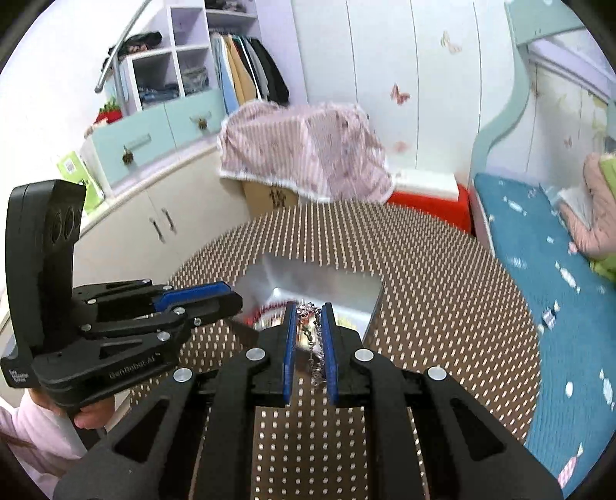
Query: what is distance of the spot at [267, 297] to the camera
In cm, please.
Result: 30.5
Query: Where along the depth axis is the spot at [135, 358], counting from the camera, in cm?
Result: 7.1
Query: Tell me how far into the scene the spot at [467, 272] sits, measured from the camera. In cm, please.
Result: 29.0
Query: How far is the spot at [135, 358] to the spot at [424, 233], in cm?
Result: 41.4
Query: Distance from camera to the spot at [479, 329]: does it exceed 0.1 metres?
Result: yep
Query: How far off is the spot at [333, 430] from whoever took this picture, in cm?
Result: 17.1
